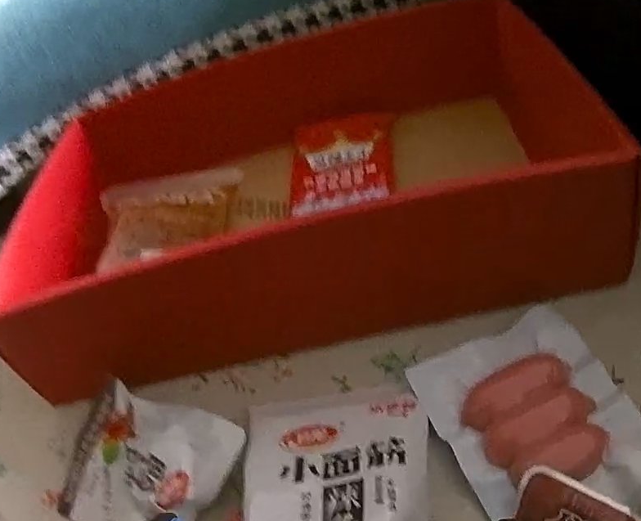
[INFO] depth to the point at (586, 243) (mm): 228
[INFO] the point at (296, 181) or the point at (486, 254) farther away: point at (296, 181)
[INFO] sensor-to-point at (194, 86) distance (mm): 369
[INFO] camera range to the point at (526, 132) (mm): 320
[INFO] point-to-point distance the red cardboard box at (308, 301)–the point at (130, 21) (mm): 241
